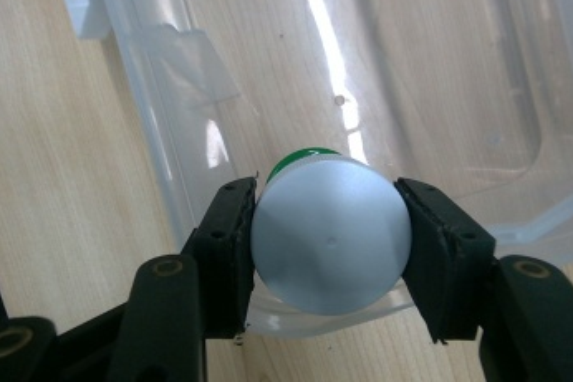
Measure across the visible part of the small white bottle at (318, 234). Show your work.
Actual size ≈ 3.9 cm
Edge pixels: (252, 234), (411, 234)
Apparent size = 411 - 252 = 159 px
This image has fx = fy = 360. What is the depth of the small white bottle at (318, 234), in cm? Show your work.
Depth = focal length × actual size / apparent size = 360 × 3.9 / 159 = 8.8 cm
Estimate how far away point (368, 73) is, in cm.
20.4
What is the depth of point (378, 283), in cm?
8.7
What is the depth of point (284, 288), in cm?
8.8
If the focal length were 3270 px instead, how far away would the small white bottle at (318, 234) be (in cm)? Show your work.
Depth = focal length × actual size / apparent size = 3270 × 3.9 / 159 = 80.2 cm
